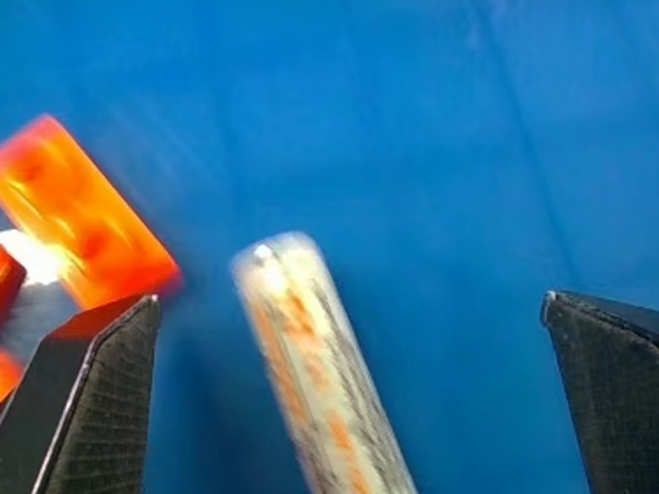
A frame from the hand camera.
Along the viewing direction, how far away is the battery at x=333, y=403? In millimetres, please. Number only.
107

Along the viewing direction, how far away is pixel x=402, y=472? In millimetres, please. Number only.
108

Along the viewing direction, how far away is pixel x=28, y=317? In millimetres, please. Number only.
111

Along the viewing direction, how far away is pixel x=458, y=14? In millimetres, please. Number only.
150

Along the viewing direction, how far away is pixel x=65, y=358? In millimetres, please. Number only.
71

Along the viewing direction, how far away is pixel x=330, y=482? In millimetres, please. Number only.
105

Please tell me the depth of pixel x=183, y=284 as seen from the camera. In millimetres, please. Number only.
119

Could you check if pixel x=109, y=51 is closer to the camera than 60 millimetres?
No

